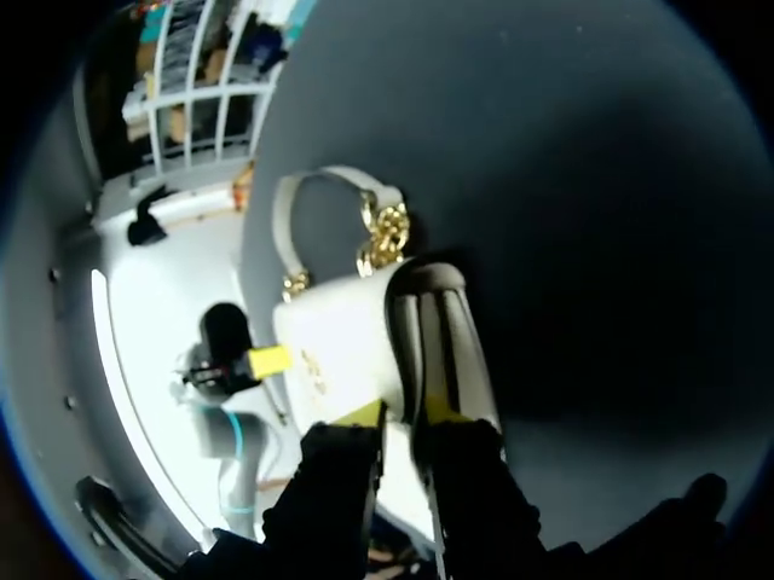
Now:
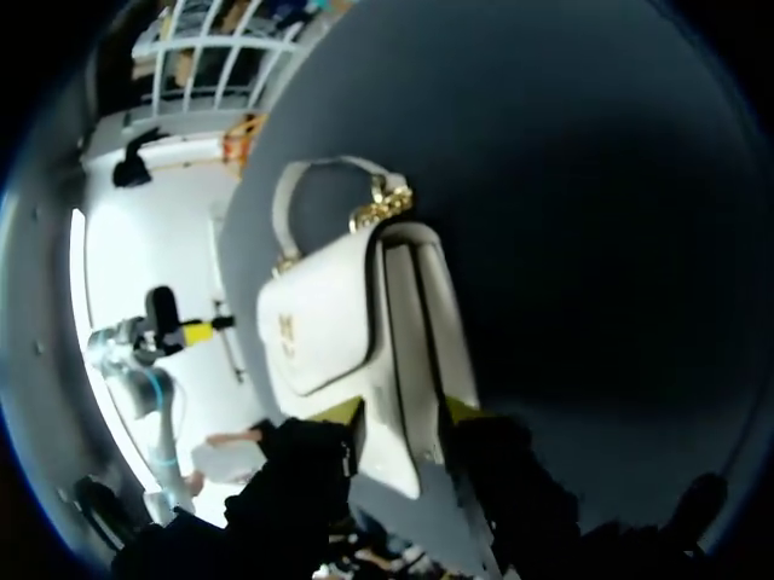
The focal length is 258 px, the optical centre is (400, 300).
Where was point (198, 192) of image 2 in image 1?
[216, 243]
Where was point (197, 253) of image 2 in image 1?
hidden
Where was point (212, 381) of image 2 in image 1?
hidden
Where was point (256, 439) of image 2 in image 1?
hidden
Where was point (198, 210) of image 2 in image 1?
[219, 261]
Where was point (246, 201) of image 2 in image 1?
[254, 222]
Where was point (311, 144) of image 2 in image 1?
[308, 119]
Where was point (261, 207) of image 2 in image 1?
[269, 218]
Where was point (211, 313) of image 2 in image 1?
hidden
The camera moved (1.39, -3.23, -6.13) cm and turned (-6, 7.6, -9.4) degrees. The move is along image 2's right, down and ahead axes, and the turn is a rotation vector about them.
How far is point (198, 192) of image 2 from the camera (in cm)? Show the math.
Same point in image 1: (216, 243)
Lens distortion: too large to triangulate
Depth by eye ≈ 197.3 cm
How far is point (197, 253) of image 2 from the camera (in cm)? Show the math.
Same point in image 1: hidden, so can't triangulate
Depth by eye ≈ 198.2 cm
